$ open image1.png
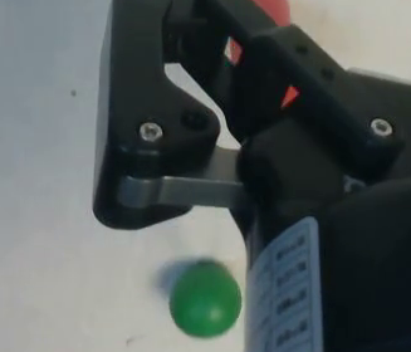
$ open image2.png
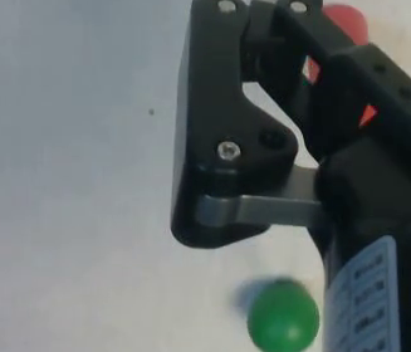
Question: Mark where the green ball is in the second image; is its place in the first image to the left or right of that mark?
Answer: left

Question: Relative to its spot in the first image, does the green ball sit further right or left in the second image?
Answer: right

